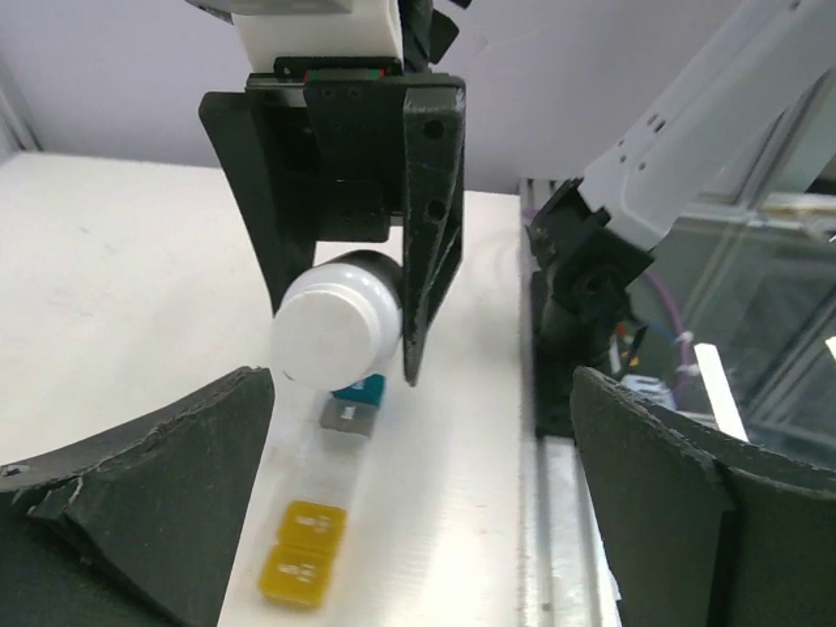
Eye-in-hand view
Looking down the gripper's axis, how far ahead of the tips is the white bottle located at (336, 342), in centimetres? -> 3.0
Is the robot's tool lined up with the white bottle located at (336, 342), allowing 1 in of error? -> no
